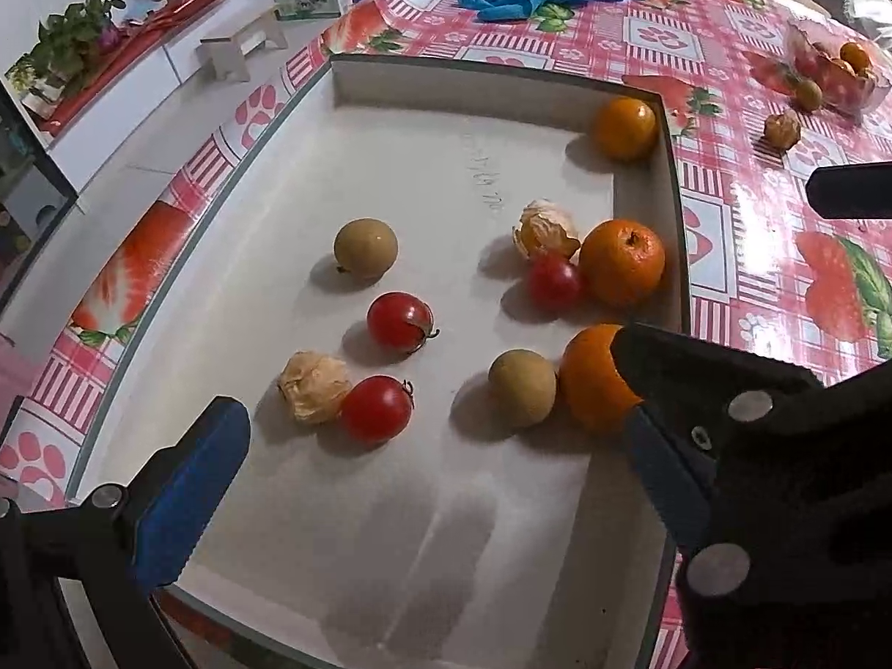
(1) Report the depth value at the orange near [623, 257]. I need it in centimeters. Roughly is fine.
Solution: 17 cm
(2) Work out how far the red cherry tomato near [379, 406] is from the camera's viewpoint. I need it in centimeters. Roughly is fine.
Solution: 15 cm
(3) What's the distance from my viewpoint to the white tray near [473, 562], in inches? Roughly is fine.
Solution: 5 in
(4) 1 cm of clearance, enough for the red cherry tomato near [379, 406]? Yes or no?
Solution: no
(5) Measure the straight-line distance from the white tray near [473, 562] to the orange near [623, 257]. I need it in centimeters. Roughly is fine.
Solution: 13 cm
